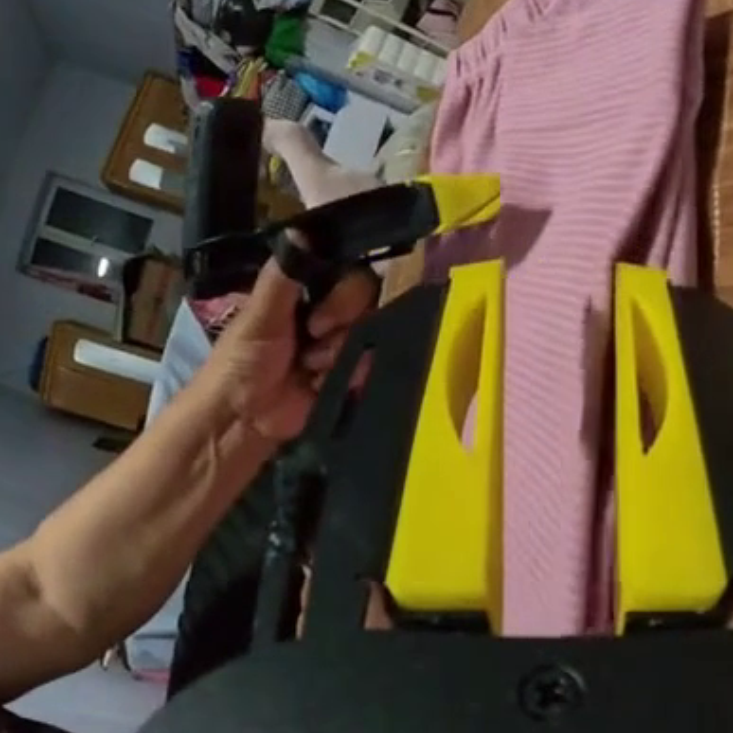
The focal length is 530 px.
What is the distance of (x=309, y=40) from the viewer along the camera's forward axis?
88.46 inches

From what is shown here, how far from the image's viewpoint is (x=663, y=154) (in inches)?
5.91

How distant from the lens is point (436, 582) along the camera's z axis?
0.220 feet

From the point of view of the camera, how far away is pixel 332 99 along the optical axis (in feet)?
7.916

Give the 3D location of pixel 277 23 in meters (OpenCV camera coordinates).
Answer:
(-0.527, -1.541, 2.227)

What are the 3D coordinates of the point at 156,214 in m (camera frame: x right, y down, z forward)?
(-1.947, -1.257, 4.660)

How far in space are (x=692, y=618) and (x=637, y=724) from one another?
20 millimetres

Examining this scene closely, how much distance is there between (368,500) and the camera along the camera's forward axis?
7.8cm

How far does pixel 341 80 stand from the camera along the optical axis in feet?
7.653

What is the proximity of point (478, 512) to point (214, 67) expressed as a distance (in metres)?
3.212

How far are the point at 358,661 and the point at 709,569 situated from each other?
0.044 meters

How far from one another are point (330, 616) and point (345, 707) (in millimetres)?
15

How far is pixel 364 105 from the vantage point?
2.421 m

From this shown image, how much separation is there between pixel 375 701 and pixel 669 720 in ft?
0.098

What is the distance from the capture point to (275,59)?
235.6 cm

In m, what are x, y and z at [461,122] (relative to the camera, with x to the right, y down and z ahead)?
(0.060, -0.176, 0.355)

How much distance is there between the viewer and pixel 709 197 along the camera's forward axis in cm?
15.2
